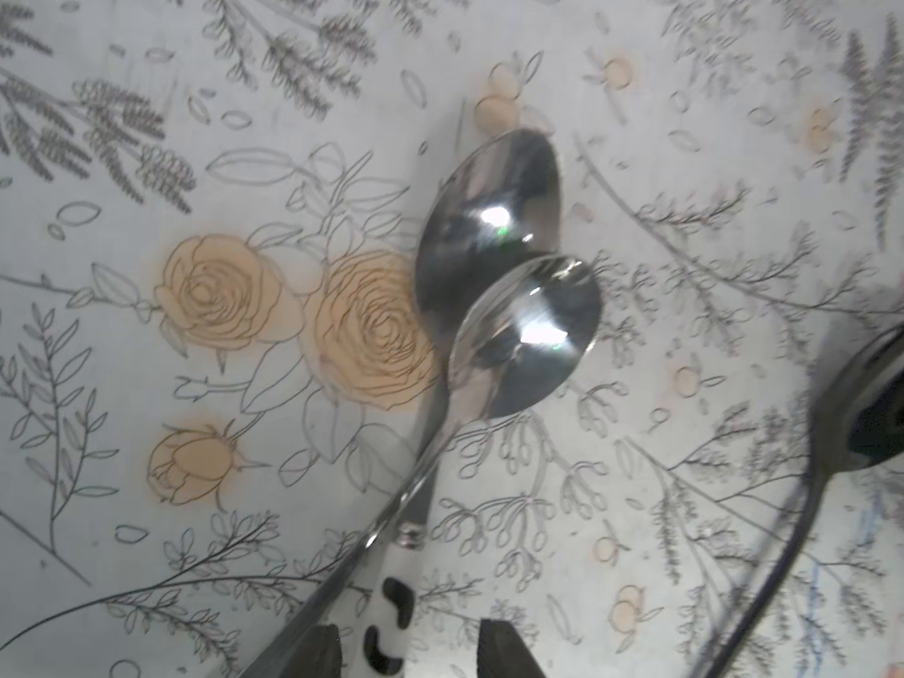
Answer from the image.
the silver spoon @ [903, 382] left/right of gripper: Right.
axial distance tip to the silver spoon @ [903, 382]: 5.8 cm.
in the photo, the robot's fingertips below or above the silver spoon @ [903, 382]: Below.
